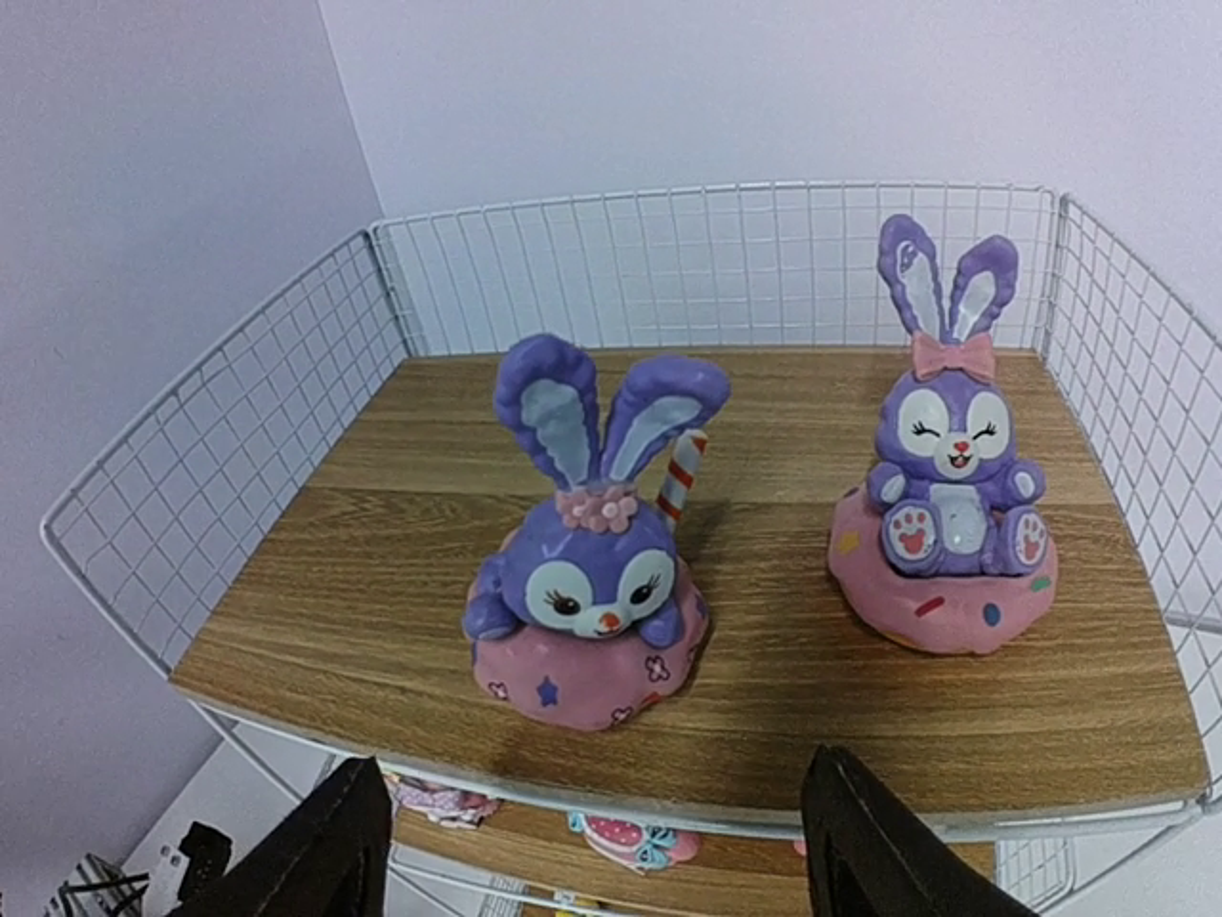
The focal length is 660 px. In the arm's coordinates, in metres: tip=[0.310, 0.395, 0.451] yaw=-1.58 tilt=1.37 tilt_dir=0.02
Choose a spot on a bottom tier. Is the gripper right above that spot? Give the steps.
Bottom tier: pixel (749, 877)
Spot straight below the gripper: (630, 863)
Offset right in the image ≈ 0.030 m
Offset up in the image ≈ 0.035 m (as if seen from straight overhead; perspective puts the point's pixel below the landing spot)
Image right, in the arm's axes = (cos(yaw), sin(yaw)) = (cos(-1.58), sin(-1.58)) = (-0.009, -1.000)
Image up, in the arm's axes = (-sin(yaw), cos(yaw)) = (1.000, -0.009)
Move = offset right * image right + offset up * image up = 0.030 * (-0.009, -1.000) + 0.035 * (1.000, -0.009) = (0.035, -0.030) m
Goal = tip + move = (0.310, 0.395) + (0.035, -0.030) = (0.345, 0.365) m
Length of the move = sqrt(0.035^2 + (-0.030)^2) = 0.046 m
Lined up (within 0.02 m)? 0.046 >= 0.02, so no
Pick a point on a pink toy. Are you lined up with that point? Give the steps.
Pink toy: pixel (646, 849)
Spot straight below the gripper: (630, 863)
Offset right in the image ≈ -0.009 m (as if seen from straight overhead; perspective puts the point's pixel right of the landing spot)
Offset up in the image ≈ 0.040 m
Image right, in the arm's axes = (cos(yaw), sin(yaw)) = (cos(-1.58), sin(-1.58)) = (-0.009, -1.000)
Image up, in the arm's axes = (-sin(yaw), cos(yaw)) = (1.000, -0.009)
Move = offset right * image right + offset up * image up = -0.009 * (-0.009, -1.000) + 0.040 * (1.000, -0.009) = (0.040, 0.009) m
Goal = tip + move = (0.310, 0.395) + (0.040, 0.009) = (0.350, 0.404) m
Length of the move = sqrt(0.040^2 + 0.009^2) = 0.041 m
Lined up (within 0.02 m)? 0.041 >= 0.02, so no
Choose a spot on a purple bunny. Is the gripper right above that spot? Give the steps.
Purple bunny: pixel (951, 472)
Spot straight below the gripper: (630, 863)
Offset right in the image ≈ 0.085 m
Offset up in the image ≈ 0.066 m
Image right, in the arm's axes = (cos(yaw), sin(yaw)) = (cos(-1.58), sin(-1.58)) = (-0.009, -1.000)
Image up, in the arm's axes = (-sin(yaw), cos(yaw)) = (1.000, -0.009)
Move = offset right * image right + offset up * image up = 0.085 * (-0.009, -1.000) + 0.066 * (1.000, -0.009) = (0.065, -0.086) m
Goal = tip + move = (0.310, 0.395) + (0.065, -0.086) = (0.375, 0.309) m
Length of the move = sqrt(0.065^2 + (-0.086)^2) = 0.108 m
Lined up (within 0.02 m)? 0.108 >= 0.02, so no
